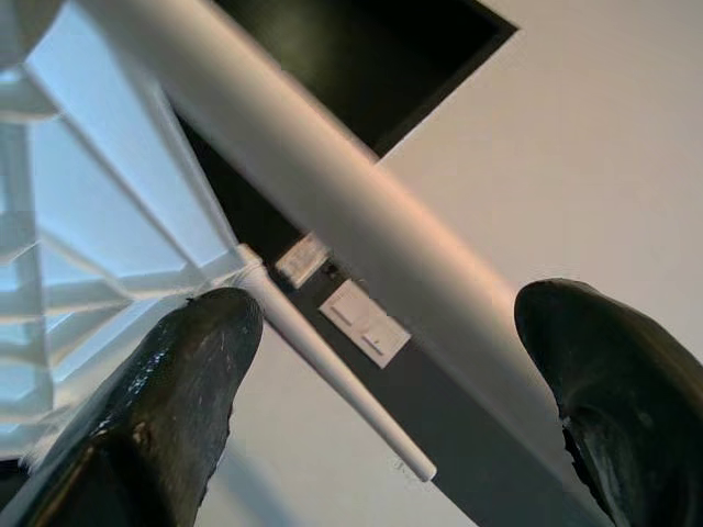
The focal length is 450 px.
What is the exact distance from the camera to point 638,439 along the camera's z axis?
0.208 ft

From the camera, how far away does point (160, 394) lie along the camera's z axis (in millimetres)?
61

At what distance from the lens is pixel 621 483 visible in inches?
2.64

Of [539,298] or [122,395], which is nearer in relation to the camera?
[122,395]

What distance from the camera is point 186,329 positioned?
7.2 centimetres

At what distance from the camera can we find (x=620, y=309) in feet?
0.244

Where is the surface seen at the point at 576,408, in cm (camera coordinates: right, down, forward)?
(3.9, 2.7, 7.6)

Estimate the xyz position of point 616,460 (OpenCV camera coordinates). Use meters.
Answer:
(0.040, 0.031, 0.067)

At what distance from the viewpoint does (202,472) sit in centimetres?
7.4

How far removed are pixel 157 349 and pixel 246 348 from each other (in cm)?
2.7

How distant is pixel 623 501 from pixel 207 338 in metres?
0.069

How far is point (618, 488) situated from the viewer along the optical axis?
0.068 m

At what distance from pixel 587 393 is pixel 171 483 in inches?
2.62

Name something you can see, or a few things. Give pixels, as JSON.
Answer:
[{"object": "white leg", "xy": [363, 220]}]

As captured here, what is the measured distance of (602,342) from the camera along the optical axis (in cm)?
7.2
